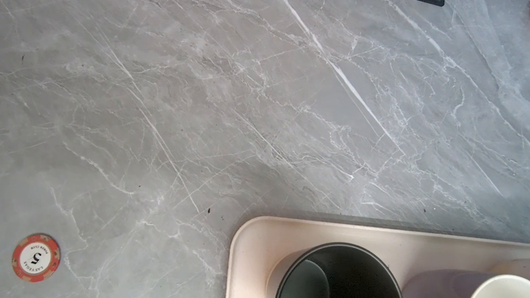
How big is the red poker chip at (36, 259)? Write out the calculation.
True size ≈ 4.0 cm
Edges: (26, 237), (46, 278)
Size in pixels = sqrt((46 - 26)^2 + (278 - 237)^2) = 46 px
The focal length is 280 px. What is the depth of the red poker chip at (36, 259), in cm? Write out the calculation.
Depth = focal length * true size / size in pixels = 280 * 4.0 / 46 = 24.3 cm
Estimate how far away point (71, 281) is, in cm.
26.2
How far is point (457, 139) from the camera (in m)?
0.335
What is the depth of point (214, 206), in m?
0.288
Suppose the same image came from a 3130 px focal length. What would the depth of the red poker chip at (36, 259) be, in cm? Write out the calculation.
Depth = focal length * true size / size in pixels = 3130 * 4.0 / 46 = 272.2 cm
